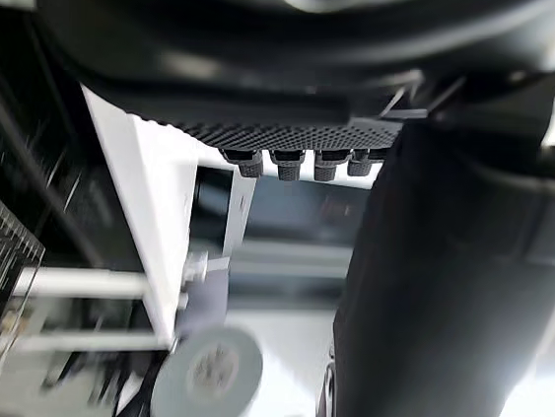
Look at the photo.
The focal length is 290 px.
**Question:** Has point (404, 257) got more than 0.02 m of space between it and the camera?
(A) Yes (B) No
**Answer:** (A)

